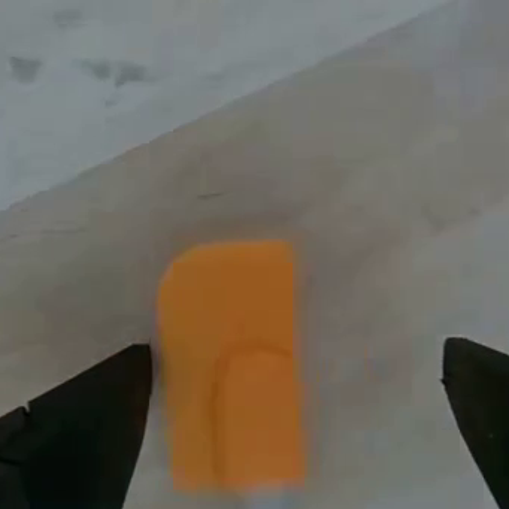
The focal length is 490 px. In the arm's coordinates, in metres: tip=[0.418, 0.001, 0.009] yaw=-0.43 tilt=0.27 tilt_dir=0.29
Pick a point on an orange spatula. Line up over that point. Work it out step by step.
Orange spatula: at (232, 358)
Spot straight below the gripper: (290, 354)
Error right in the picture ≈ -0.013 m
Error up in the picture ≈ 0.000 m
Picture right, in the arm's axes = (cos(yaw), sin(yaw)) = (cos(-0.43), sin(-0.43)) = (0.909, -0.417)
Picture up, in the arm's axes = (-sin(yaw), cos(yaw)) = (0.417, 0.909)
Move = error right × picture right + error up × picture up = -0.013 × (0.909, -0.417) + 0.000 × (0.417, 0.909) = (-0.012, 0.005) m
Target = tip + move = (0.418, 0.001) + (-0.012, 0.005) = (0.406, 0.006) m
Length of the move = √((-0.012)² + 0.005²) = 0.013 m
Already lined up (within 0.02 m)? 0.013 < 0.02, so yes
